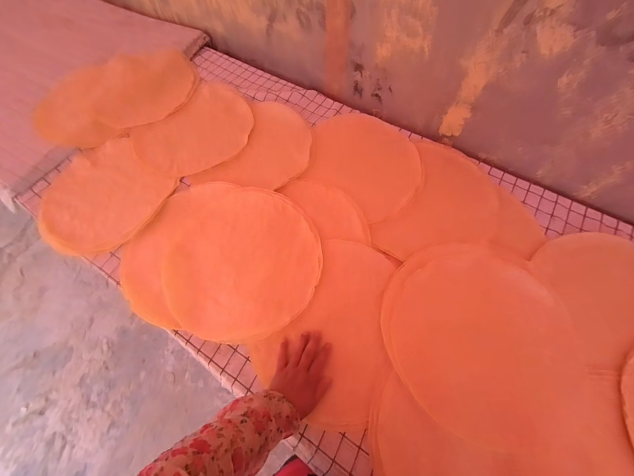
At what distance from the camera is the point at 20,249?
1535mm

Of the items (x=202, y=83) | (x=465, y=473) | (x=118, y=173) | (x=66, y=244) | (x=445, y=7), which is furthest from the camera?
(x=202, y=83)

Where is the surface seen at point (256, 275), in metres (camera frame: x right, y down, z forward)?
(-0.139, 0.087, 0.624)

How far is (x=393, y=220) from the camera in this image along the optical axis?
0.65 metres

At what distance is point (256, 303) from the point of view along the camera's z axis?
59.4 centimetres

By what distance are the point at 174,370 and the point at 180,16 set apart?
4.984ft

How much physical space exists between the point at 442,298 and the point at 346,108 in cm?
63.7

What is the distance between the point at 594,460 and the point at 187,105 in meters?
1.28

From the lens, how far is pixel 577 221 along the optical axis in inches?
25.86

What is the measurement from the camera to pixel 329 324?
571 mm

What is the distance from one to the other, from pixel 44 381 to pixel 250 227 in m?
1.41

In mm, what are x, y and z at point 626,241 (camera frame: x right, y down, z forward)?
(707, 7, 617)

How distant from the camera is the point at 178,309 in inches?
23.07

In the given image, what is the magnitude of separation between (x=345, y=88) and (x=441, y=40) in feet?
1.02

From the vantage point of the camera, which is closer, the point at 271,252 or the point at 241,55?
the point at 271,252

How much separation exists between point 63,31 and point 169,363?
4.789 feet

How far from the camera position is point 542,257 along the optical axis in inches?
23.87

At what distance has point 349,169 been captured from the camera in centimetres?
73.7

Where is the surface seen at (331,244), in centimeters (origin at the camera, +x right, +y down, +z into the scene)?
(3.5, 1.6, 63.4)

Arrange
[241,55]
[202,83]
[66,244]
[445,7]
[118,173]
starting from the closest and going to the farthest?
1. [445,7]
2. [66,244]
3. [118,173]
4. [202,83]
5. [241,55]

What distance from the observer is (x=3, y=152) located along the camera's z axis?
30.68 inches

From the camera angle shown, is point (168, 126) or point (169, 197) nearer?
point (169, 197)

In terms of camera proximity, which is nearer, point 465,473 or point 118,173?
point 465,473
